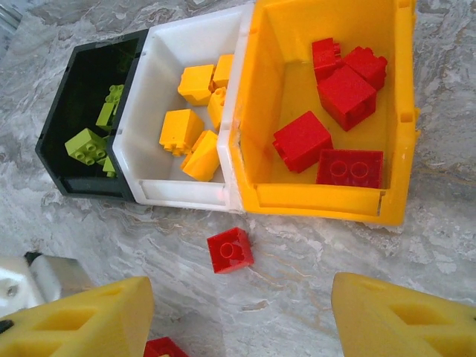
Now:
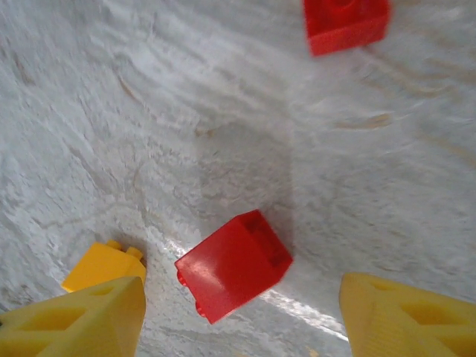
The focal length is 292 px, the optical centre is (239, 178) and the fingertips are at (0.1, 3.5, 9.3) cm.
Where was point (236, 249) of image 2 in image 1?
out of view
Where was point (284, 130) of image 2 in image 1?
[217, 314]
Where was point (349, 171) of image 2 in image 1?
[252, 335]
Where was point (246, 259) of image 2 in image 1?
out of view
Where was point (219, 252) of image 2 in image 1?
out of view
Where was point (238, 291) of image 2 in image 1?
out of view
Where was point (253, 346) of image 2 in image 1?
out of view
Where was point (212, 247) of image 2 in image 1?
out of view
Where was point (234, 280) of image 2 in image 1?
out of view
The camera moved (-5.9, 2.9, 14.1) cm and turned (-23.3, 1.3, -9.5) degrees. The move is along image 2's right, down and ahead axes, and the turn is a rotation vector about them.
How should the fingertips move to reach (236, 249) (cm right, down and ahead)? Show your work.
In image 1: out of view, so can't triangulate
Estimated depth ~ 12.0 cm
Right of the camera = (x - centre x) * depth / focal length = (236 - 239) * 12.0 / 292 = -0.1 cm
Down from the camera = (y - centre y) * depth / focal length = (249 - 178) * 12.0 / 292 = 2.9 cm
Offset = (right, down, depth) - fingertips = (-0.1, 2.9, 12.0) - (0.1, 3.5, 9.3) = (-0.2, -0.6, 2.7) cm
Would the fingertips close on that exact spot? no
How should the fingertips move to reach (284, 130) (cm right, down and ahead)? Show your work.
In image 1: (217, 314)
Lens distortion: small
Corrected for the turn = (217, 314) rotated by (23.3, -1.3, 9.5) degrees = (202, 182)
Parallax in x = 202 - 284 = -82 px
Pixels from centre = 202 - 239 = -37 px
Depth = (focal length * move right - pixels from centre * move ahead) / parallax = (292 * (-5.9) - (-37) * 14.1) / (-82) = (-1722.8 - (-521.7)) / (-82) = -1201.1 / (-82) = 14.6 cm
Right of the camera = (x - centre x) * depth / focal length = (284 - 239) * 14.6 / 292 = 2.2 cm
Down from the camera = (y - centre y) * depth / focal length = (130 - 178) * 14.6 / 292 = -2.4 cm
Offset = (right, down, depth) - fingertips = (2.2, -2.4, 14.6) - (0.1, 3.5, 9.3) = (2.1, -5.9, 5.3) cm
Would the fingertips close on that exact spot? no
